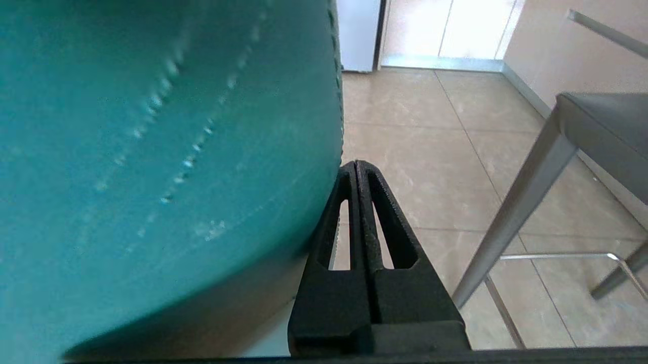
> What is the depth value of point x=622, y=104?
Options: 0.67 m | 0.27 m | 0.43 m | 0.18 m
0.43 m
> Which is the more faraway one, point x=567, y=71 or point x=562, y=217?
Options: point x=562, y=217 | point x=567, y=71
point x=567, y=71
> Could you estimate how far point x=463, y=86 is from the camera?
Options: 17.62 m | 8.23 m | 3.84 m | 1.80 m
1.80 m
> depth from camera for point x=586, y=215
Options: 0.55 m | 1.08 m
1.08 m
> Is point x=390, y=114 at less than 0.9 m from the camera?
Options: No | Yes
No
